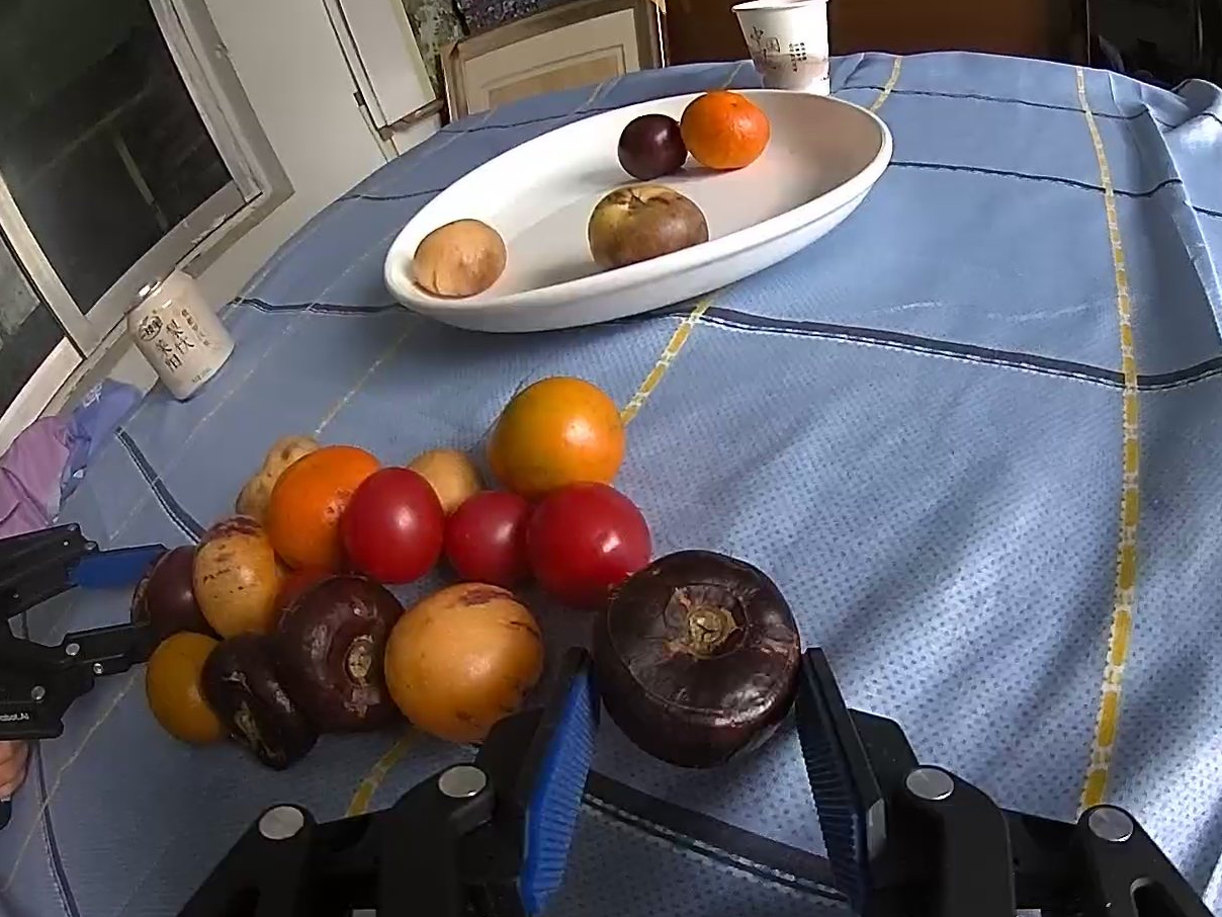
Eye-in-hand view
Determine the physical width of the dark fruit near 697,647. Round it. 4 centimetres.
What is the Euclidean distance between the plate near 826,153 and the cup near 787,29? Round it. 18 centimetres.
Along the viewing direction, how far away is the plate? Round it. 28 centimetres.
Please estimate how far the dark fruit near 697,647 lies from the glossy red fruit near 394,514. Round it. 9 centimetres.
